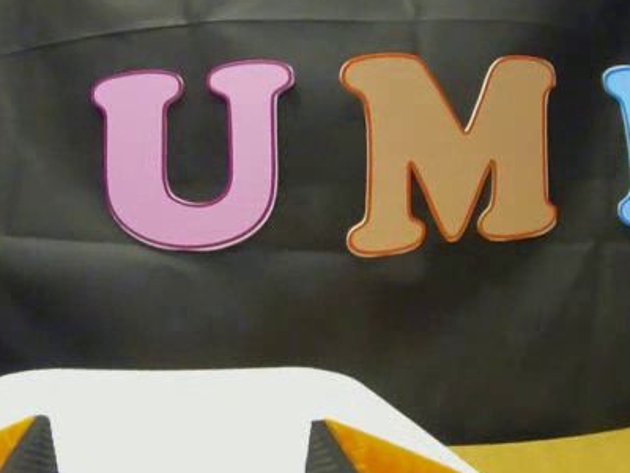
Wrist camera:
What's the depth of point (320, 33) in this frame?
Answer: 653 mm
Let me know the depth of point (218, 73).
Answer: 652 mm
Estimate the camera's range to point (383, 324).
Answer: 688 mm
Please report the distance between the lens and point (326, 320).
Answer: 687 mm
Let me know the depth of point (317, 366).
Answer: 693 mm
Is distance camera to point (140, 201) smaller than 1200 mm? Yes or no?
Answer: yes
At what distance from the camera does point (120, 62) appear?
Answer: 654 mm
